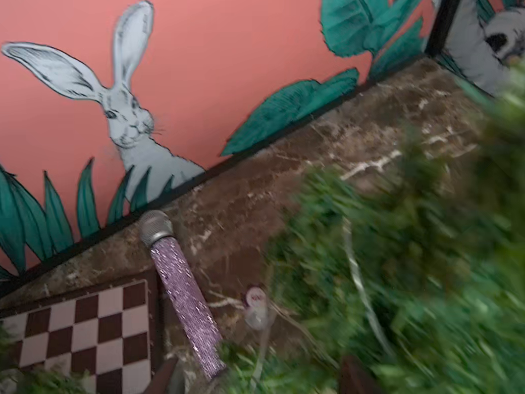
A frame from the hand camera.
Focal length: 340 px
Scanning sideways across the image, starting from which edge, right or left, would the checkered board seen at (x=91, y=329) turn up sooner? left
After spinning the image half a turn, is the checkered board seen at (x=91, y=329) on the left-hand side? no
